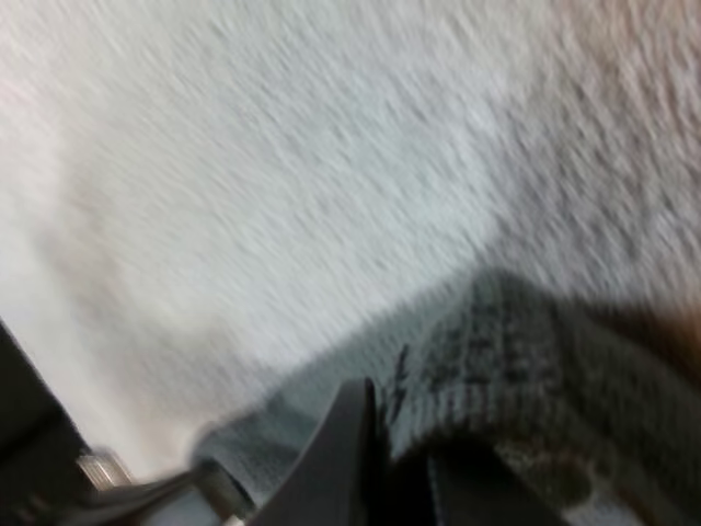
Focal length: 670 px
the point at <383, 168> z-depth - 185 mm.
camera range to the point at <268, 324> - 273 mm.
range the point at <658, 212> to the point at <268, 324> - 170 mm.
larger camera distance the point at <221, 169> or the point at <291, 116> - The point at <221, 169>.
the point at <326, 174> camera depth - 202 mm.
real distance the point at <383, 168> to the point at <326, 174> - 24 mm.
the point at <658, 212> distance from viewpoint - 139 mm.
the point at <341, 426> distance from lens - 90 mm.
